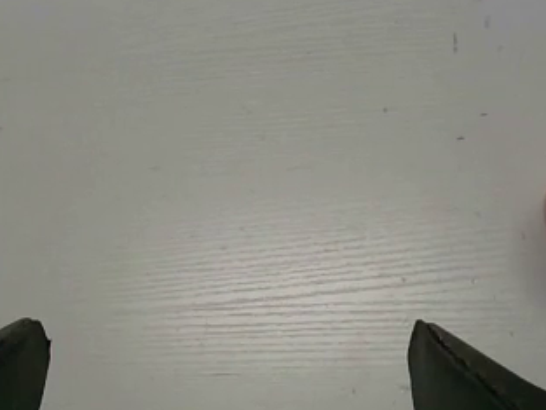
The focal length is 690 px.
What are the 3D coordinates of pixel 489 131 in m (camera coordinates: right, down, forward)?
(0.135, -0.045, 0.436)

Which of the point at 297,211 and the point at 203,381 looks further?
the point at 297,211

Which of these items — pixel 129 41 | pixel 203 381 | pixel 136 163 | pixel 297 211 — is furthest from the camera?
pixel 129 41

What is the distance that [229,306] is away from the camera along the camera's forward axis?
0.43 metres

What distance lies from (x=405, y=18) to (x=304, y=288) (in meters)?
0.20

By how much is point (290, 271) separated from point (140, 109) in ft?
0.53

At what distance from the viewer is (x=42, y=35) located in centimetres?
52.4

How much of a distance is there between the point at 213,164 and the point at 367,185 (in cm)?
10.3

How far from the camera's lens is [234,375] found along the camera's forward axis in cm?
41.0

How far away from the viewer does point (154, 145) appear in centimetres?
47.4

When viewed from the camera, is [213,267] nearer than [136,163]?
Yes

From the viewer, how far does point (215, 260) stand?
0.44 meters

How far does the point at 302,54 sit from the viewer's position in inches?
18.84

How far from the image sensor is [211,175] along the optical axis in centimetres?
45.9

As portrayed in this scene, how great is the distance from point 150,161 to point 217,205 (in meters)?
0.06

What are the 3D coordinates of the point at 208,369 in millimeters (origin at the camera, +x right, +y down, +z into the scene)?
(-40, 101, 414)

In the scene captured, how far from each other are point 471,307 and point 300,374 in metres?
0.11

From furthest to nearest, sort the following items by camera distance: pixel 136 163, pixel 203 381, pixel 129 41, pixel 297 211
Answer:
pixel 129 41 → pixel 136 163 → pixel 297 211 → pixel 203 381

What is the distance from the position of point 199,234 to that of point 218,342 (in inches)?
2.86

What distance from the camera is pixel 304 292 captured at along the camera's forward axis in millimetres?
421

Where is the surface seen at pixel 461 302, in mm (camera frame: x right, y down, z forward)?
(111, 58, 402)

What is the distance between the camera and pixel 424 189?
43.0 centimetres

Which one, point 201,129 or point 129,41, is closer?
point 201,129
